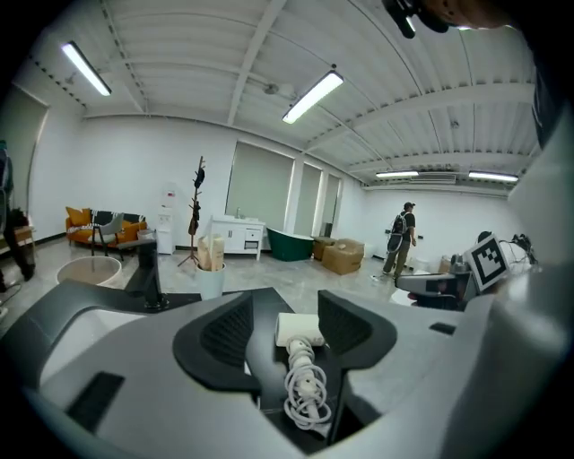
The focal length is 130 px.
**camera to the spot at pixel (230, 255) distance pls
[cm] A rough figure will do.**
It's about 270 cm away.

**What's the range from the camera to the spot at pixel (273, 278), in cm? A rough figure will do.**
206 cm from the camera.

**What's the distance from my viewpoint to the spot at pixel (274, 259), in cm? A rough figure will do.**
The depth is 294 cm.

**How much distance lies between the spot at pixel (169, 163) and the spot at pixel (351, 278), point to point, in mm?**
Looks like 4222 mm.

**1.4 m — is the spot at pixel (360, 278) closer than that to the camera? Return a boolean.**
false

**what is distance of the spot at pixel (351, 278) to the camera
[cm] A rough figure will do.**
244 cm.

